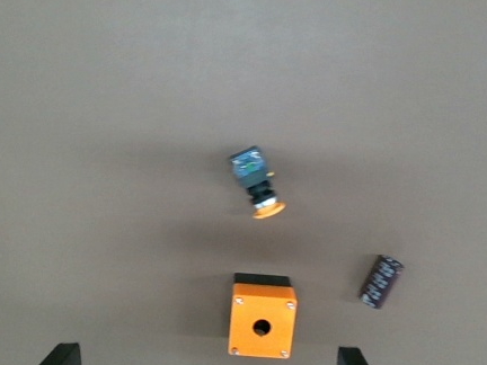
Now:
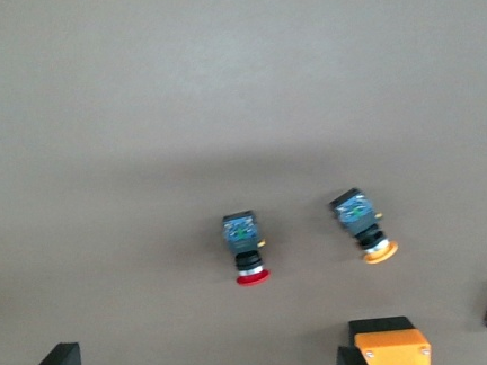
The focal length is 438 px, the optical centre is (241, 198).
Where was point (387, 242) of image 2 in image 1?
[274, 200]
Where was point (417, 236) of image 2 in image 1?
[308, 202]
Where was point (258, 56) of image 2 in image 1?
[179, 3]
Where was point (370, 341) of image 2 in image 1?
[243, 290]
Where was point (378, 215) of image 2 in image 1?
[270, 174]
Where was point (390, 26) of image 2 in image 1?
out of view
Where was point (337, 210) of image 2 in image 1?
[232, 162]
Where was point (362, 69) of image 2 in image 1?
[276, 33]
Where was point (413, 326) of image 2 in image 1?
[290, 285]
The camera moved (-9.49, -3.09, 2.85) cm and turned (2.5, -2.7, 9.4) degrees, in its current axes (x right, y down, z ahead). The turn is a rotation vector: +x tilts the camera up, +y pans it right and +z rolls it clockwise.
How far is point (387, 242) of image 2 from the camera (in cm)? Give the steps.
Same point in image 1: (274, 200)
Lens distortion: small
With the camera's turn undone = (274, 200) rotated by (-2.5, 2.7, -9.4) degrees = (296, 212)
Shift in x = 296 - 387 = -91 px
Pixels from centre = 296 - 241 = 55 px
Depth = (focal length × move right - pixels from centre × move ahead) / shift = (438 × (-9.49) - 55 × 2.85) / (-91) = (-4156.62 - 156.75) / (-91) = -4313.37 / (-91) = 47.4 cm
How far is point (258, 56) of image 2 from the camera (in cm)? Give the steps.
Same point in image 1: (179, 3)
Lens distortion: small
With the camera's turn undone = (179, 3) rotated by (-2.5, 2.7, -9.4) degrees = (172, 37)
Shift in x = 172 - 258 = -86 px
Pixels from centre = 172 - 241 = -69 px
Depth = (focal length × move right - pixels from centre × move ahead) / shift = (438 × (-9.49) - (-69) × 2.85) / (-86) = (-4156.62 - (-196.65)) / (-86) = -3959.97 / (-86) = 46.0 cm
